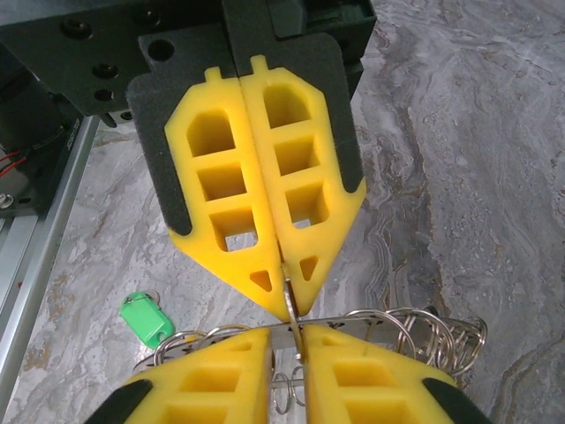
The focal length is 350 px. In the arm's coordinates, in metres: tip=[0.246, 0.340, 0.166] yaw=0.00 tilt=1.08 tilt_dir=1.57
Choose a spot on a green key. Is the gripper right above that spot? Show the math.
Green key: at (147, 321)
Spot straight below the gripper: (290, 413)
Gap right in the picture: about -0.100 m
Gap up in the picture: about 0.059 m
Picture right, in the arm's axes = (cos(yaw), sin(yaw)) = (cos(0.00), sin(0.00)) = (1.000, 0.000)
Picture up, in the arm's axes = (-sin(yaw), cos(yaw)) = (0.000, 1.000)
Move = gap right * picture right + gap up * picture up = -0.100 * (1.000, 0.000) + 0.059 * (0.000, 1.000) = (-0.100, 0.059) m
Target = tip + move = (0.246, 0.340) + (-0.100, 0.059) = (0.146, 0.399) m
Distance to move = sqrt((-0.100)^2 + 0.059^2) = 0.116 m
Lined up (within 0.02 m)? 0.116 >= 0.02, so no
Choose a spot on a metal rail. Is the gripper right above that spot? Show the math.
Metal rail: at (30, 238)
Spot straight below the gripper: (290, 413)
Gap right in the picture: about -0.223 m
Gap up in the picture: about 0.137 m
Picture right, in the arm's axes = (cos(yaw), sin(yaw)) = (cos(0.00), sin(0.00)) = (1.000, 0.000)
Picture up, in the arm's axes = (-sin(yaw), cos(yaw)) = (0.000, 1.000)
Move = gap right * picture right + gap up * picture up = -0.223 * (1.000, 0.000) + 0.137 * (0.000, 1.000) = (-0.223, 0.137) m
Target = tip + move = (0.246, 0.340) + (-0.223, 0.137) = (0.023, 0.477) m
Distance to move = sqrt((-0.223)^2 + 0.137^2) = 0.262 m
Lined up (within 0.02 m)? 0.262 >= 0.02, so no
